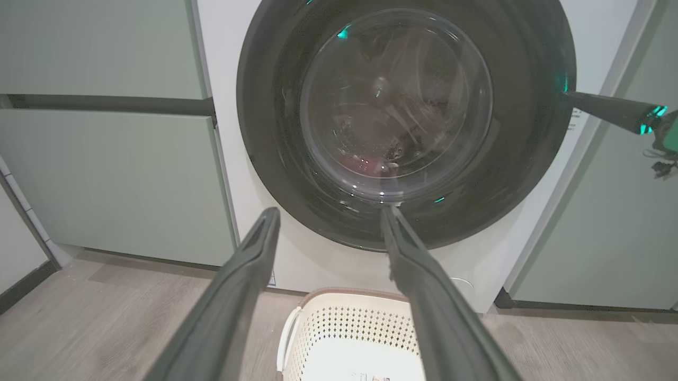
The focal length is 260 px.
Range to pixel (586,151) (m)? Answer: 0.415 m
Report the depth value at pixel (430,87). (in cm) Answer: 40.8 cm
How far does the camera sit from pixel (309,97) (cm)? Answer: 43.2 cm
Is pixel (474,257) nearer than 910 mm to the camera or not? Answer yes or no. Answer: yes
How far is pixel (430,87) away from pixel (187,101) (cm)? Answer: 41.1 cm
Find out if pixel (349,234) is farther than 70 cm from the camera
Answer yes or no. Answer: no
